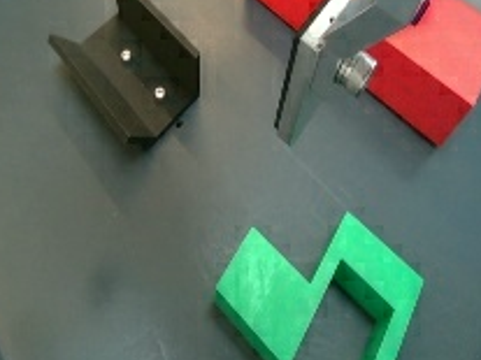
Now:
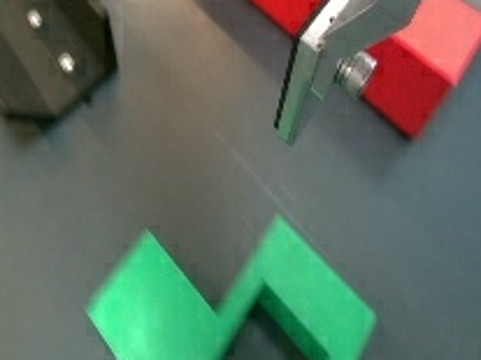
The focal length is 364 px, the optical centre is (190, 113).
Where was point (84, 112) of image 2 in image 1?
[176, 133]
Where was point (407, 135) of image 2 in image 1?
[436, 146]
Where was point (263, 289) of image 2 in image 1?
[339, 263]
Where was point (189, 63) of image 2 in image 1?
[255, 89]
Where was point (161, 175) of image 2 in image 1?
[244, 181]
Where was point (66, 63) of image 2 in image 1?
[159, 94]
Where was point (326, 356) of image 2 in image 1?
[388, 310]
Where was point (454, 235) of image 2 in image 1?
[472, 220]
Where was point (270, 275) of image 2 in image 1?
[345, 253]
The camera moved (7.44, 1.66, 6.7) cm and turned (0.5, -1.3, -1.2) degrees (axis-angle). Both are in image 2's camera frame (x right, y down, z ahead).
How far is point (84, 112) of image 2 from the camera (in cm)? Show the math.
Match in image 1: (176, 133)
Lens distortion: small
Without the rotation = (176, 133) rotated by (-0.5, 1.3, 1.2) degrees = (184, 136)
Disparity in x = 184 − 84 = 100 px
Pixels from centre = 184 − 190 = -6 px
Depth = (focal length × move right − pixels from centre × move ahead) / disparity = (364 × 7.44 − (-6) × 6.7) / 100 = (2708.16 − (-40.2)) / 100 = 2748.36 / 100 = 27.5 cm
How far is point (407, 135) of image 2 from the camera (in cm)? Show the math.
Match in image 1: (436, 146)
Lens distortion: small, but non-square pixels can throw off triangulation
Estimated depth ≈ 26.3 cm
